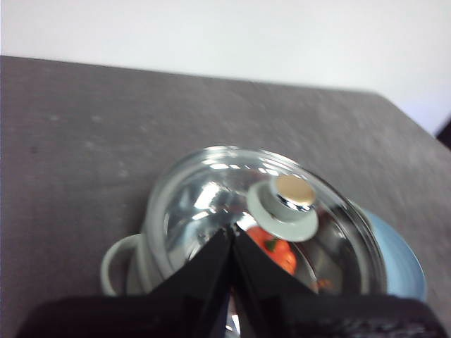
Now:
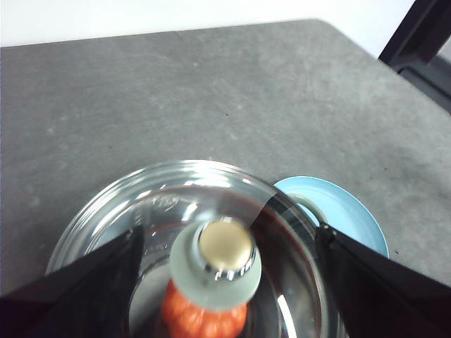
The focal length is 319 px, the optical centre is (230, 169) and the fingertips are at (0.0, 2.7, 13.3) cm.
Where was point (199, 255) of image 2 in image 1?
[275, 191]
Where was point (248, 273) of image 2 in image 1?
[307, 219]
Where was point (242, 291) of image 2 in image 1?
[300, 229]
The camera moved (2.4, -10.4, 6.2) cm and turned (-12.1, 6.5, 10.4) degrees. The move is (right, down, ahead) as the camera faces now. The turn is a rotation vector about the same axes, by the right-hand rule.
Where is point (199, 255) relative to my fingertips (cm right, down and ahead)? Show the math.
Match in image 1: (275, 191)
Lens distortion: small
Without the rotation = (275, 191) rotated by (12.1, -6.5, -10.4) degrees = (236, 118)
Parallax in y = 118 - 255 = -137 px
Pixels from centre = 118 - 169 = -51 px
Depth = (focal length * move down - pixels from centre * move ahead) / parallax = (319 * (-10.4) - (-51) * 6.2) / (-137) = (-3317.6 - (-316.2)) / (-137) = -3001.4 / (-137) = 21.9 cm
Right of the camera = (x - centre x) * depth / focal length = (199 - 230) * 21.9 / 319 = -2.1 cm
Down from the camera = (y - centre y) * depth / focal length = (255 - 169) * 21.9 / 319 = 5.9 cm
From the fingertips = (right, down, depth) - fingertips = (-2.1, 5.9, 21.9) - (0.0, 2.7, 13.3) = (-2.1, 3.2, 8.6) cm
If I closed now, would that point be between the fingertips? no
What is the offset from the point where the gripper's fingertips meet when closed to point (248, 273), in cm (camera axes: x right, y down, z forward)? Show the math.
Match in image 1: (307, 219)
Lens distortion: small
Without the rotation = (307, 219) rotated by (12.1, -6.5, -10.4) degrees = (271, 140)
Parallax in y = 140 - 273 = -133 px
Pixels from centre = 140 - 169 = -29 px
Depth = (focal length * move down - pixels from centre * move ahead) / parallax = (319 * (-10.4) - (-29) * 6.2) / (-133) = (-3317.6 - (-179.8)) / (-133) = -3137.8 / (-133) = 23.6 cm
Right of the camera = (x - centre x) * depth / focal length = (248 - 230) * 23.6 / 319 = 1.3 cm
Down from the camera = (y - centre y) * depth / focal length = (273 - 169) * 23.6 / 319 = 7.7 cm
From the fingertips = (right, down, depth) - fingertips = (1.3, 7.7, 23.6) - (0.0, 2.7, 13.3) = (1.3, 5.0, 10.3) cm
If I closed now, would that point be between the fingertips? no
